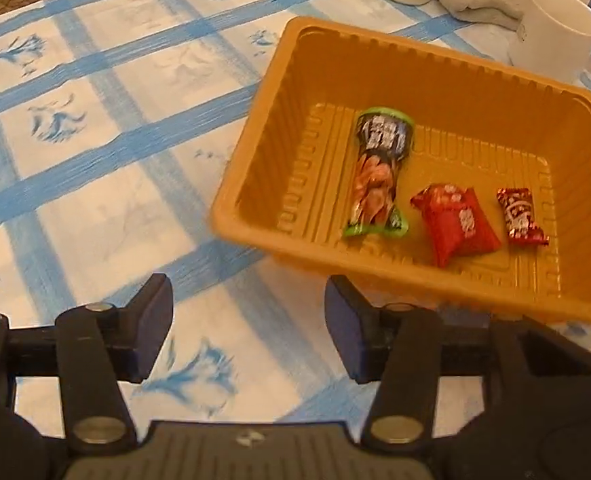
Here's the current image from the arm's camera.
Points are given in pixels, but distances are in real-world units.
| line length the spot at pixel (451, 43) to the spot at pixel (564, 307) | 33.8 cm |
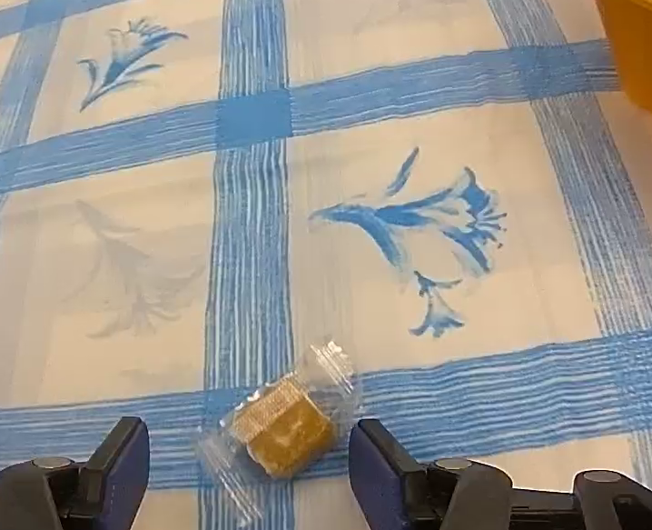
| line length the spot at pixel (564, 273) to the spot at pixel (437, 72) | 9.4 cm |
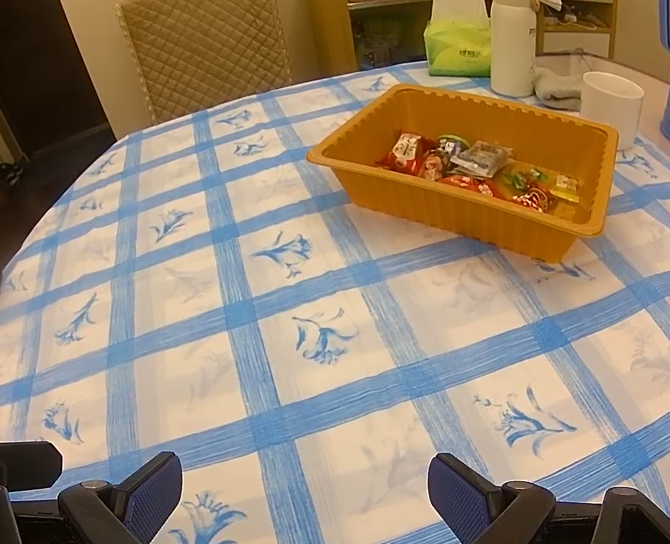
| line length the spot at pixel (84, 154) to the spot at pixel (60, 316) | 260.0 cm |
